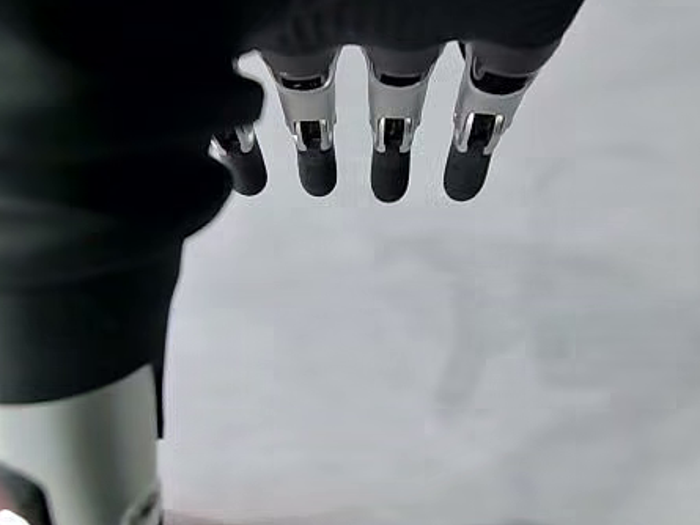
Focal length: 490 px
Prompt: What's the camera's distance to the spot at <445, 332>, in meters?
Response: 0.332 m

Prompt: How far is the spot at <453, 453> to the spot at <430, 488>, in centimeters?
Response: 2.8 cm

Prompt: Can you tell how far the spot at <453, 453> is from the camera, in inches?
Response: 13.1 in

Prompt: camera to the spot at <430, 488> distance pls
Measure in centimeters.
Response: 32.7 cm

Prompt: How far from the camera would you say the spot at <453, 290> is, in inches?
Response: 13.2 in

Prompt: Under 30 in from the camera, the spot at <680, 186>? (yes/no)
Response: yes

